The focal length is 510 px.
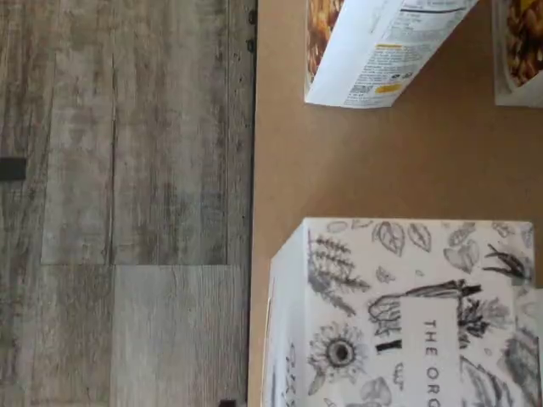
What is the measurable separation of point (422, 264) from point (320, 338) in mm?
33

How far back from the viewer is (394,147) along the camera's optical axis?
0.334m

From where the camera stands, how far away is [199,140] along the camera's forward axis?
1.322ft

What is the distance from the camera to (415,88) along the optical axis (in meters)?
0.342

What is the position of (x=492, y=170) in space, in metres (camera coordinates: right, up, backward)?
(0.140, 0.028, -0.337)

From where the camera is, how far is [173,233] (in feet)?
1.277

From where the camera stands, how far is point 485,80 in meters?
0.346

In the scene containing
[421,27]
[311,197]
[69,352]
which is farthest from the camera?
[69,352]

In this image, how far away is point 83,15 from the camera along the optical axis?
41.1 centimetres

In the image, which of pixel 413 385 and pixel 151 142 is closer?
pixel 413 385

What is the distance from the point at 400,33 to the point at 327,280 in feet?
0.492

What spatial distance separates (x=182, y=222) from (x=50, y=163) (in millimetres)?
109

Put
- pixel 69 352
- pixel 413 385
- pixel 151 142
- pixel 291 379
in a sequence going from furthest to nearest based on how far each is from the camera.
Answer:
pixel 151 142, pixel 69 352, pixel 291 379, pixel 413 385

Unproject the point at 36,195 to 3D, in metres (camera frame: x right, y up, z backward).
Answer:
(-0.181, 0.013, -0.385)

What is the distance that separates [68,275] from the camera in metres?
0.378

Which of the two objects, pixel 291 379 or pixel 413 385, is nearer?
pixel 413 385

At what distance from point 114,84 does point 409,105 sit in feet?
0.743

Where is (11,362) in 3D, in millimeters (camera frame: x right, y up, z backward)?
(-190, -106, -365)

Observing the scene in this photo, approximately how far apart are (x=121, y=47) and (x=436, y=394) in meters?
0.370

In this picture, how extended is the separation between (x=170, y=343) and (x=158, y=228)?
8.6 cm

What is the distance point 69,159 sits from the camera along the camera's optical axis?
39.2 cm

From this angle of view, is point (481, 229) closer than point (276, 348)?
Yes

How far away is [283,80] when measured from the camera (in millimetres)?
338
